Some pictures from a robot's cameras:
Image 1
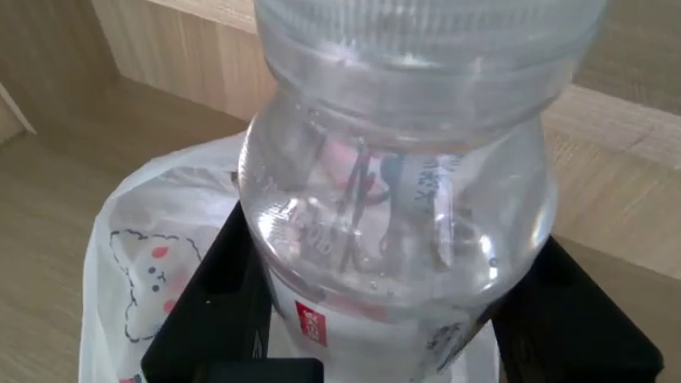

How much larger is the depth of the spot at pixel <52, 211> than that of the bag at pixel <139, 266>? 8.2 cm
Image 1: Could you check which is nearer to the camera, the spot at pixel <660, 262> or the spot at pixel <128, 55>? the spot at pixel <660, 262>
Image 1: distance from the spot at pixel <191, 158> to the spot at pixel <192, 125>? 20.9 cm
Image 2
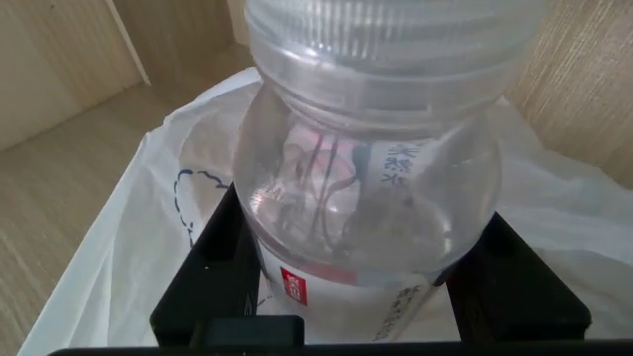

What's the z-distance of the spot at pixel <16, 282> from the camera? 21.5 cm
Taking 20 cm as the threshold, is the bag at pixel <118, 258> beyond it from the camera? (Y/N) N
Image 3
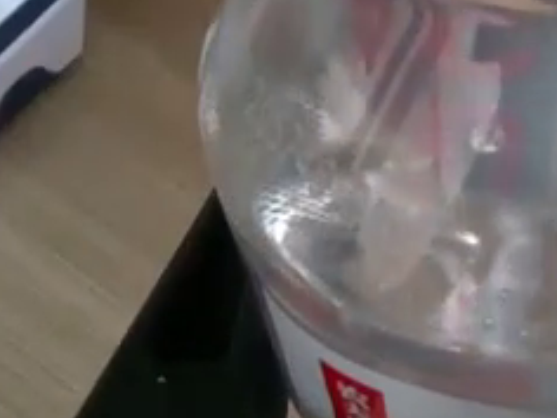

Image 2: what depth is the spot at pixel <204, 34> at 40.6 cm
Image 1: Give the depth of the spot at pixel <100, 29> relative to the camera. 47.7 cm
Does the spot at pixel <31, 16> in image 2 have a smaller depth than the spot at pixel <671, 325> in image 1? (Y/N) Y
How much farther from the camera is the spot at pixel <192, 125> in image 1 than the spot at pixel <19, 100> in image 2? 15.0 cm
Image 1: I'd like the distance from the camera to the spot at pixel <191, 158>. 27.7 cm
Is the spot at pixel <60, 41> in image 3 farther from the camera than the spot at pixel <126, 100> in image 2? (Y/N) Y
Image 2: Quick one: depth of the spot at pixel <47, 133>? 31.8 cm
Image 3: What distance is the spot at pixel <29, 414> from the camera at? 37.3 cm
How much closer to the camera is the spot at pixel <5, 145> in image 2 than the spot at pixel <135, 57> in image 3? 15.2 cm
